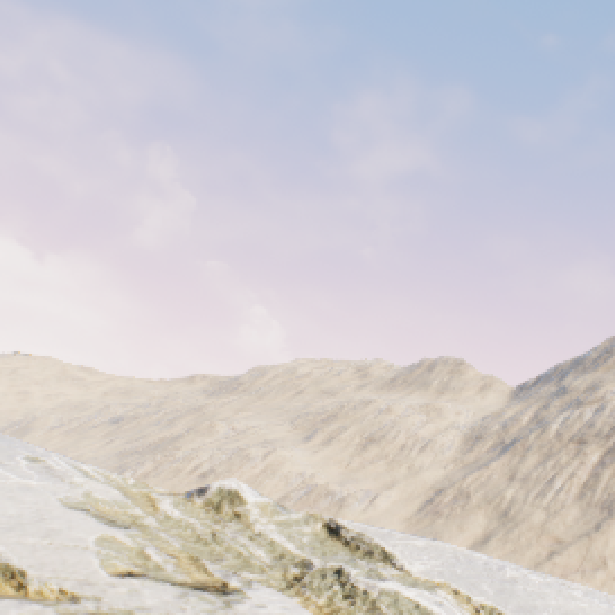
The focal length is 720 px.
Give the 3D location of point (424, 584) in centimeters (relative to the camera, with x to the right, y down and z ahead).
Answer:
(213, 499, 1238)

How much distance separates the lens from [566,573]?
43.0 m

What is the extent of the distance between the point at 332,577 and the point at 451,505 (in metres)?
50.5

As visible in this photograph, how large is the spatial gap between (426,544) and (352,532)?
4.94 ft

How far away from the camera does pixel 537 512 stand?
53.4m

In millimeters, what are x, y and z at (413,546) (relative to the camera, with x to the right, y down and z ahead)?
(2153, 4795, 13868)

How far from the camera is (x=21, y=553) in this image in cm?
1199

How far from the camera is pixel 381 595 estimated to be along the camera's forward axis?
39.8ft

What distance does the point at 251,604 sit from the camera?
11.3 meters

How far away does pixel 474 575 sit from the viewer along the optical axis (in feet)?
42.4

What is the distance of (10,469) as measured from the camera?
1521 centimetres

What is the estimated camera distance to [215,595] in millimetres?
11469

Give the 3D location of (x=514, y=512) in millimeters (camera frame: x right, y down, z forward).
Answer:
(16822, 16791, 55036)

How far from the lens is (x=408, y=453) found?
7830cm

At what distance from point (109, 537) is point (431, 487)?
193ft

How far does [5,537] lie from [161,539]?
246cm
